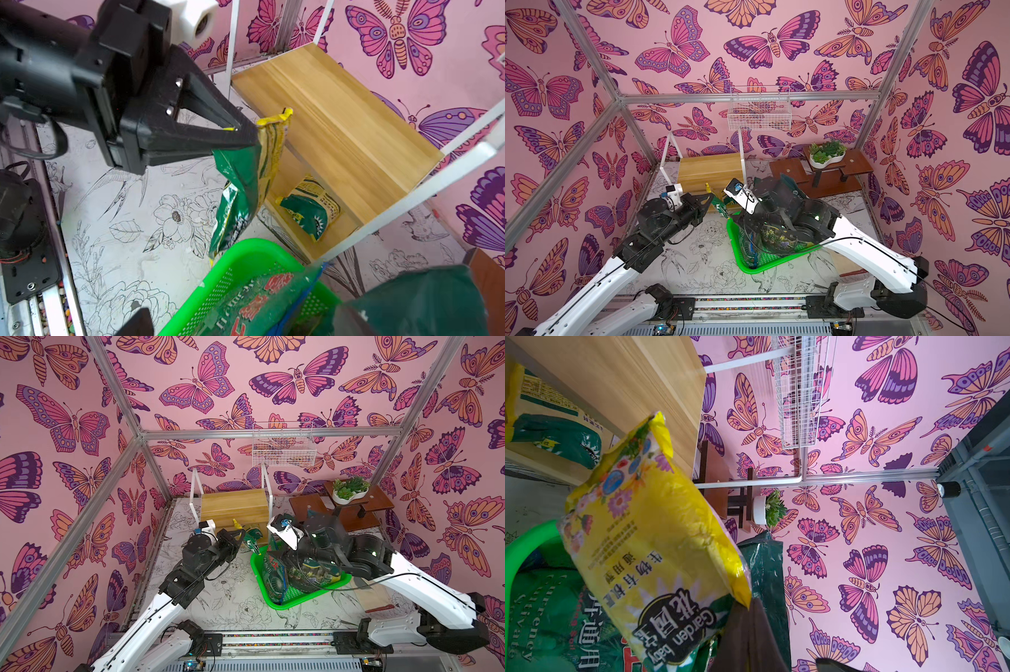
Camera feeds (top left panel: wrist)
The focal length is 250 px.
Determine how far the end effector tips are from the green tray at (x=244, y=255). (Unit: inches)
About 11.3 in
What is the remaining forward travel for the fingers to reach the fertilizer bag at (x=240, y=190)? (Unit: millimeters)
About 98 mm
